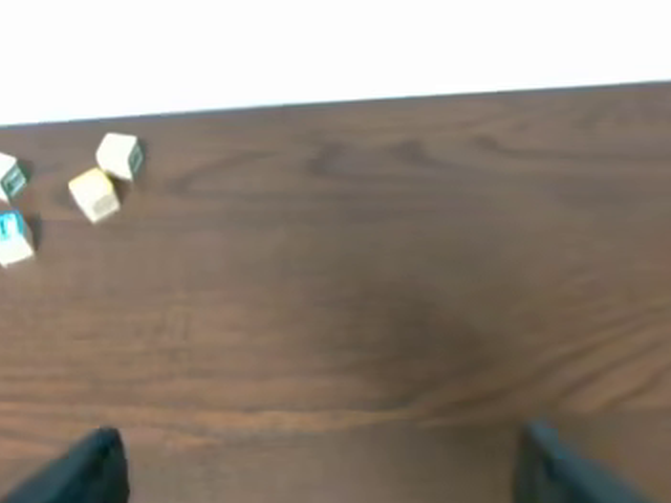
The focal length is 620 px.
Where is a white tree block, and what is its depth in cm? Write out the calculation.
Location: (94, 196)
Edge pixels: (84, 174), (106, 217)
Span in the image = √((106 - 84)² + (217 - 174)²) = 48 px
Real span ≈ 4.2 cm
Depth = focal length × real span / span in the image = 620 × 4.2 / 48 = 54.2 cm
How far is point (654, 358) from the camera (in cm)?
47.4
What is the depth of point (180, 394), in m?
0.467
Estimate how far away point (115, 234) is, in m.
0.554
